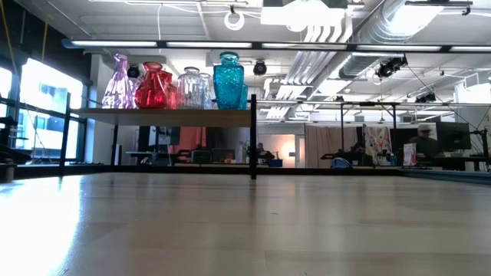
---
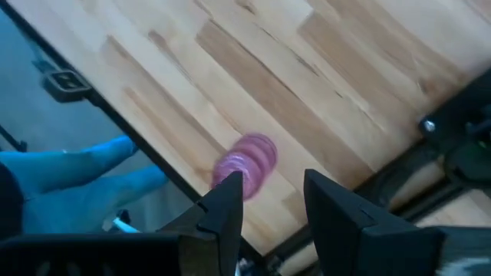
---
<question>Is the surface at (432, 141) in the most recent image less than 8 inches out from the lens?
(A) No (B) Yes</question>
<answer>A</answer>
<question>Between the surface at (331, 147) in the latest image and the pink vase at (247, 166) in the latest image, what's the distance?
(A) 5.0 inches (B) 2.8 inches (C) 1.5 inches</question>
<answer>A</answer>
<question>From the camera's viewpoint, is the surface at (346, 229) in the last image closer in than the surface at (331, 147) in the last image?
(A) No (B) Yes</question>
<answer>B</answer>
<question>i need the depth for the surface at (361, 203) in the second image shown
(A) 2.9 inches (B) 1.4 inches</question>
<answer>A</answer>
